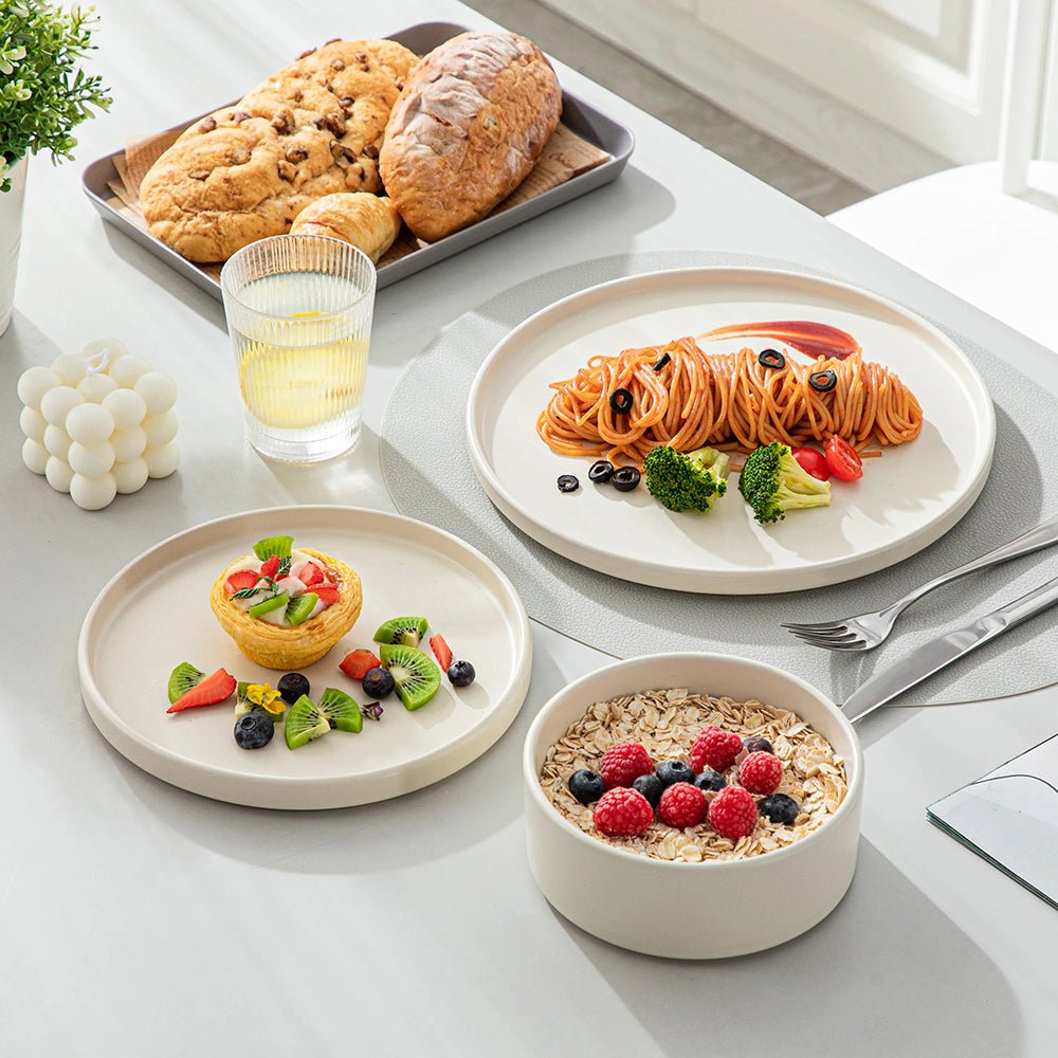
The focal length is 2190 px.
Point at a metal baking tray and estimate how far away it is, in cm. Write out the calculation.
Location: (433, 251)
Edges: (107, 221), (632, 145)
Span in pixels = sqrt((632 - 107)^2 + (221 - 145)^2) = 530 px
True span ≈ 32.3 cm
Depth = focal length * true span / span in pixels = 2190 * 32.3 / 530 = 133.5 cm
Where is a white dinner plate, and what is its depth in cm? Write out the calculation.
Location: (729, 530)
Edges: (467, 424), (991, 454)
Span in pixels = sqrt((991 - 467)^2 + (454 - 424)^2) = 525 px
True span ≈ 27.0 cm
Depth = focal length * true span / span in pixels = 2190 * 27.0 / 525 = 112.6 cm
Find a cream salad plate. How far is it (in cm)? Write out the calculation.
Location: (338, 760)
Edges: (80, 671), (531, 649)
Span in pixels = sqrt((531 - 80)^2 + (671 - 649)^2) = 452 px
True span ≈ 21.0 cm
Depth = focal length * true span / span in pixels = 2190 * 21.0 / 452 = 101.7 cm
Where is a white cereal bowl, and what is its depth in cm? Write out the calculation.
Location: (691, 889)
Edges: (526, 816), (856, 844)
Span in pixels = sqrt((856 - 526)^2 + (844 - 816)^2) = 331 px
True span ≈ 13.5 cm
Depth = focal length * true span / span in pixels = 2190 * 13.5 / 331 = 89.3 cm
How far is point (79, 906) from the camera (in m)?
0.925
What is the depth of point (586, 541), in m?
1.075
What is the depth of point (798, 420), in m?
1.125
